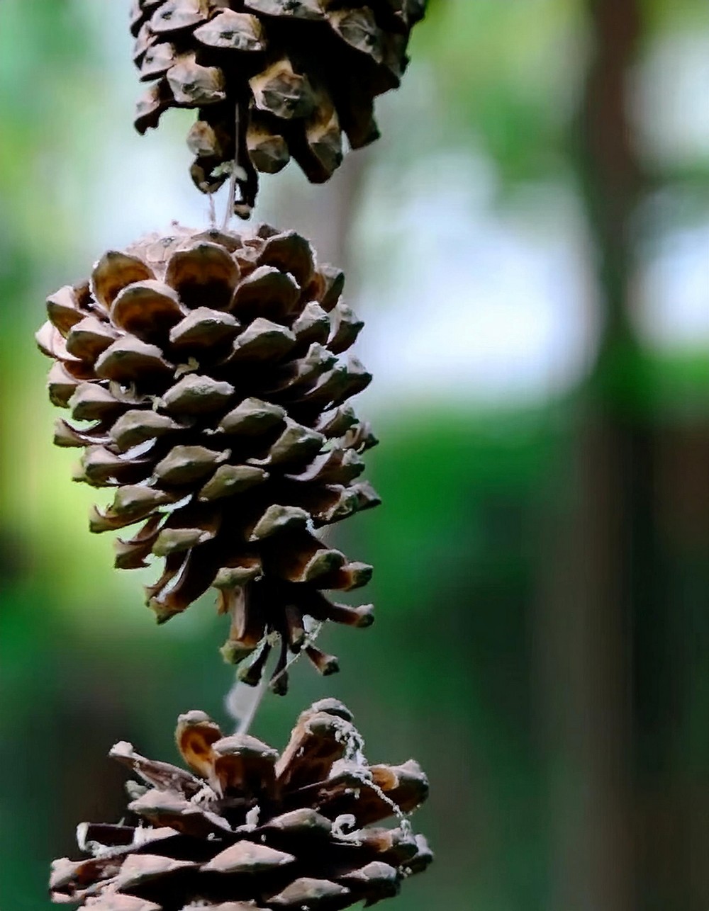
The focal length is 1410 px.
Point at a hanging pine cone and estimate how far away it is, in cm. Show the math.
Position in the image: (220, 426)
Endpoints: (158, 237), (285, 688)
Apparent size = sqrt((285 - 158)^2 + (688 - 237)^2) = 469 px
Physical size: about 9.2 cm
Distance from the camera = focal length * physical size / apparent size = 1410 * 9.2 / 469 = 27.7 cm
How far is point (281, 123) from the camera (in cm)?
29.6
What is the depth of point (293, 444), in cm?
27.0
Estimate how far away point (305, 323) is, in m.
0.277
